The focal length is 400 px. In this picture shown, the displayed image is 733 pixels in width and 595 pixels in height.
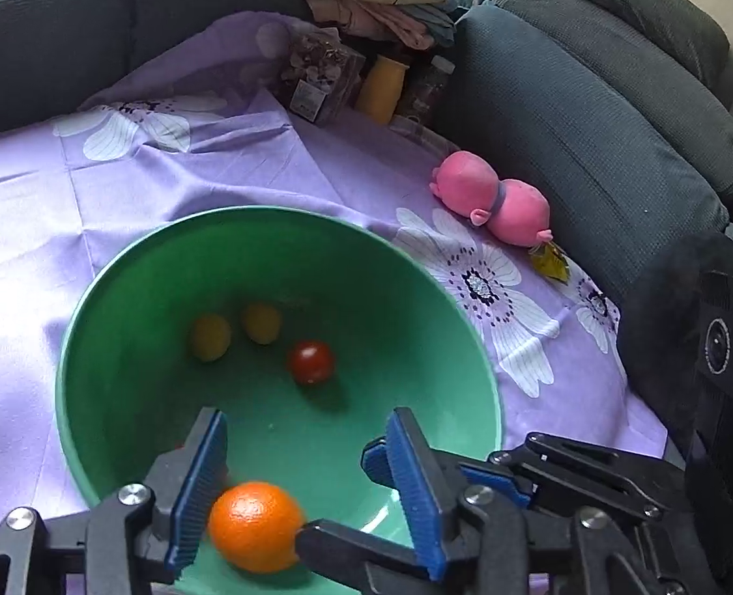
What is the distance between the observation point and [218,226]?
0.208 meters

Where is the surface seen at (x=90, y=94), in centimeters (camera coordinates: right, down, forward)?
(-33.8, -27.0, 36.9)

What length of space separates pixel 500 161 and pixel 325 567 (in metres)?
0.667

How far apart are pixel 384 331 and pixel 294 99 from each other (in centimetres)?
40.3

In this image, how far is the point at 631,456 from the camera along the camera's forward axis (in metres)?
0.133

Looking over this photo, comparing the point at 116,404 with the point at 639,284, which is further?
the point at 639,284

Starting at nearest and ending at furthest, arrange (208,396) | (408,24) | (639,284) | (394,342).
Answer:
(208,396)
(394,342)
(639,284)
(408,24)

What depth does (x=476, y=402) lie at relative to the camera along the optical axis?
20.0cm

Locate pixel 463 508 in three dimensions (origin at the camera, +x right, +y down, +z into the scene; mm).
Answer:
(21, 43, 73)

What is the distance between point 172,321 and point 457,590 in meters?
0.200

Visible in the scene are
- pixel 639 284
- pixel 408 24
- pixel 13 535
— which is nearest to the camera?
pixel 13 535

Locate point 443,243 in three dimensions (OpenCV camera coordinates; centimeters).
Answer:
(8.2, -5.7, 41.8)

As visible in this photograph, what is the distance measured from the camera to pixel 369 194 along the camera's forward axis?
0.440 meters

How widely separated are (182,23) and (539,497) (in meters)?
0.593

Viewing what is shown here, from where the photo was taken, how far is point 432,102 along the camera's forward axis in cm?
63.0

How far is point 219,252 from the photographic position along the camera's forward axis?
21.7 centimetres

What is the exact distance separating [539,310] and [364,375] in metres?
0.297

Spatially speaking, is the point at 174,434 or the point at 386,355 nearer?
the point at 174,434

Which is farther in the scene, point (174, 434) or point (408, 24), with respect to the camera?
point (408, 24)

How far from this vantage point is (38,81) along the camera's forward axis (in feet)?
0.988

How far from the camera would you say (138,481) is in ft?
0.495

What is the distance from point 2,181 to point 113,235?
163mm

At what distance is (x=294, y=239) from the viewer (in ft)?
0.762
